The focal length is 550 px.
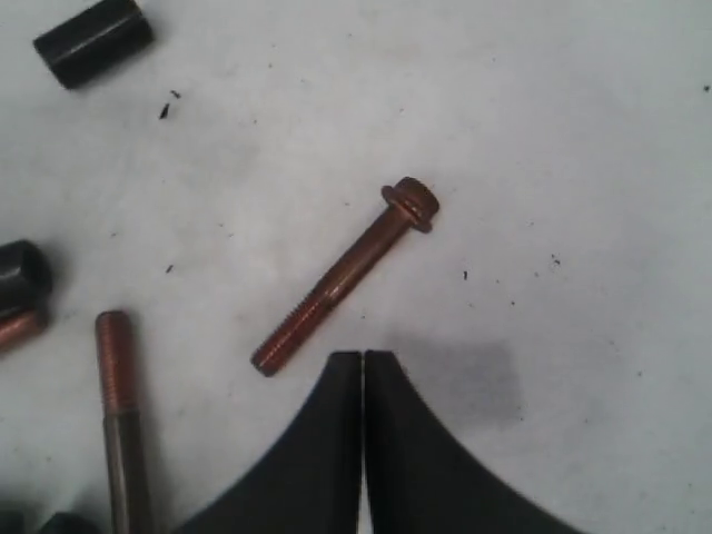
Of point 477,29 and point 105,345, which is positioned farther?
point 477,29

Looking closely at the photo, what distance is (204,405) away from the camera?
0.553 feet

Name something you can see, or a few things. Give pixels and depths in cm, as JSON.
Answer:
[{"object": "loose sleeve", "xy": [95, 40], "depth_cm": 17.6}]

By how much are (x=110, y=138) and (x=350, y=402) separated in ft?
0.45

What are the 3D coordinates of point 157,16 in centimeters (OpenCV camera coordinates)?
(-7.1, -8.1, 19.7)

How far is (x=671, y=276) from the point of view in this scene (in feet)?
0.61

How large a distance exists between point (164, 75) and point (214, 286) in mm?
77

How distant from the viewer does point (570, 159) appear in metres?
0.20

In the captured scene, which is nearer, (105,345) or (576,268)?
(105,345)

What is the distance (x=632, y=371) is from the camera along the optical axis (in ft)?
0.58

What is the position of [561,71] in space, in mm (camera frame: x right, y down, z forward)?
(75, -63, 203)

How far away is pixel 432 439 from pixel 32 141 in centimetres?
16.8

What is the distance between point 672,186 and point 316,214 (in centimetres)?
12.5

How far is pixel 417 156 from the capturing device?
0.19m

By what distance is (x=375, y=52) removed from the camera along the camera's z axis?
19.9 centimetres

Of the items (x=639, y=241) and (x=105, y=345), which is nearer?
(x=105, y=345)

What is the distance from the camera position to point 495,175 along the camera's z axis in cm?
19.2

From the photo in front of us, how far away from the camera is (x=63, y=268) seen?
17.5cm
